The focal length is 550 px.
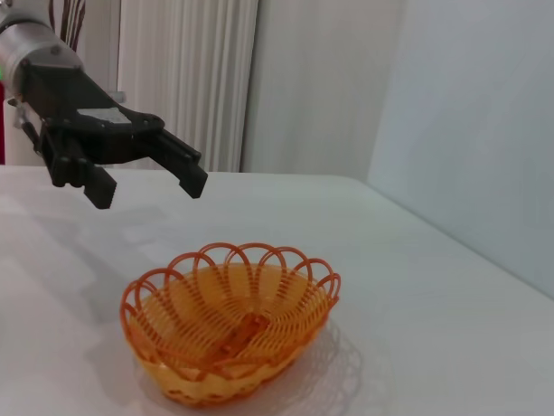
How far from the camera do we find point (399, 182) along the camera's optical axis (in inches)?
31.01

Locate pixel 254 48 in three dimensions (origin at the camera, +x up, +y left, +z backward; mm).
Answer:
(439, 62, -1512)

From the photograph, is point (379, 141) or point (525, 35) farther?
point (379, 141)

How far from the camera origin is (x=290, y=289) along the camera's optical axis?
418 mm

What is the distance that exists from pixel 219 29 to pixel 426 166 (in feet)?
3.01

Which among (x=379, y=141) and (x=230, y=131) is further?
(x=230, y=131)

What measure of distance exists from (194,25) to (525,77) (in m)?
1.06

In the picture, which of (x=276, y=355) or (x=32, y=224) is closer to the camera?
(x=276, y=355)

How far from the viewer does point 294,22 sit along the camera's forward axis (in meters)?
1.24

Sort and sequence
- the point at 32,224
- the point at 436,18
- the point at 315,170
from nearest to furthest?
the point at 32,224 < the point at 436,18 < the point at 315,170

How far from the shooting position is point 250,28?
1.48 metres

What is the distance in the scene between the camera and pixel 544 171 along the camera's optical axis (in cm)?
55.6

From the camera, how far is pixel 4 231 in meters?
0.52

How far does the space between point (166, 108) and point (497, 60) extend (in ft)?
3.55

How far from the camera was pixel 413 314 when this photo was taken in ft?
1.54

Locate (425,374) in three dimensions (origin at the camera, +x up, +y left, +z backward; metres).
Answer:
(-0.117, -0.104, -0.387)

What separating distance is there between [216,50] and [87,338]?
122.6cm

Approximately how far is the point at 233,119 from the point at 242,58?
0.18 metres

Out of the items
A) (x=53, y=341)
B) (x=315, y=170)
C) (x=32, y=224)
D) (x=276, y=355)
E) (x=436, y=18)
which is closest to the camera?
(x=276, y=355)

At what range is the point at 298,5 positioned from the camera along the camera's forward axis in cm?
121.3

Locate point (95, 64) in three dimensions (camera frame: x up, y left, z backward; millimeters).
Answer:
(425, 538, -1640)

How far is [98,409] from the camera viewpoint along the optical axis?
12.27 inches

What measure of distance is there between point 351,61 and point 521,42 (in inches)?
16.93
